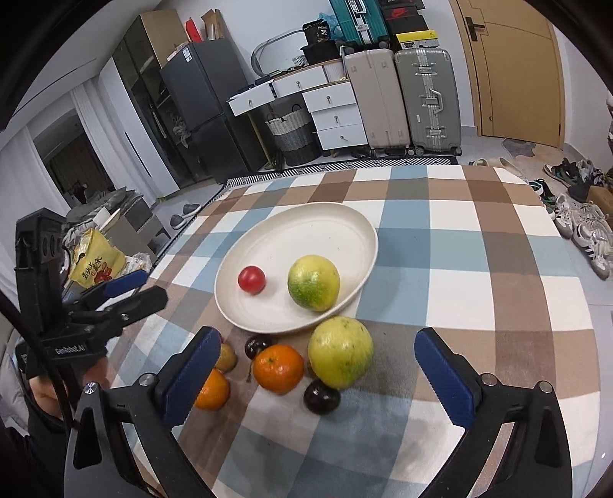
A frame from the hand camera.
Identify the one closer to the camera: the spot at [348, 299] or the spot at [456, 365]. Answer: The spot at [456, 365]
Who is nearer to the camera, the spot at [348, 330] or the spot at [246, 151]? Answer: The spot at [348, 330]
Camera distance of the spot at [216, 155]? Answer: 216.3 centimeters
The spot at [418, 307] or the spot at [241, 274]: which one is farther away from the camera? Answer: The spot at [241, 274]
